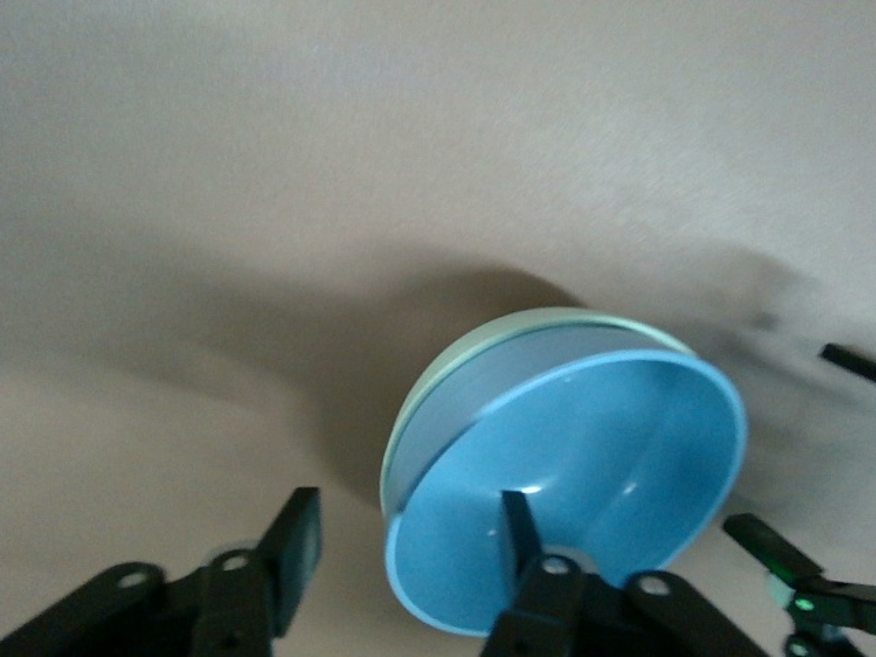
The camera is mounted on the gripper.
[request] How far must the arm move sideways so the gripper is aligned with the green bowl near (x=441, y=367)? Answer in cm.
[reply] right: 1.0
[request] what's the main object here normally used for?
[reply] holding or serving food
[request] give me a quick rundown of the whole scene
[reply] A blue bowl sits tilted inside a pale green one on a plain beige-grey surface. Black gripper parts come in from the bottom and right, with one finger over the blue bowl. Soft shadows spread across the surface to the left and right of the bowls.
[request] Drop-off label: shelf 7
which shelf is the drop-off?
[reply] shelf 7
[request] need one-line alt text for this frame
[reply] A blue bowl tilted inside a pale green bowl on a light surface, with black gripper parts in front.
[request] How far ahead along the tool axis is the green bowl near (x=441, y=367) from the TCP? Answer in cm. Just the number.
[reply] 1.9
